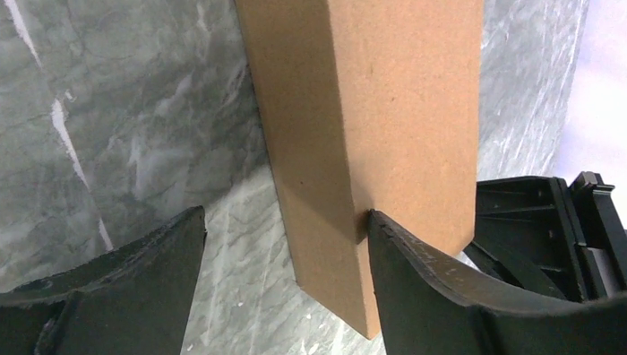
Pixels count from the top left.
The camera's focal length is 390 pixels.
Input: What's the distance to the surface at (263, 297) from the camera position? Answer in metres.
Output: 0.197 m from the camera.
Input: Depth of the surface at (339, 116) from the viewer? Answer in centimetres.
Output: I'd estimate 12.3 cm.
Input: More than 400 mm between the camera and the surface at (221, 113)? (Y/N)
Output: N.
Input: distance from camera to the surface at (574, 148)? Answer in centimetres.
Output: Its depth is about 61.9 cm.
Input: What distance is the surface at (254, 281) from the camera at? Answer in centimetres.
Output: It's about 18.9 cm away.
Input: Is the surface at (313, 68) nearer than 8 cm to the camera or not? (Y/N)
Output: N.
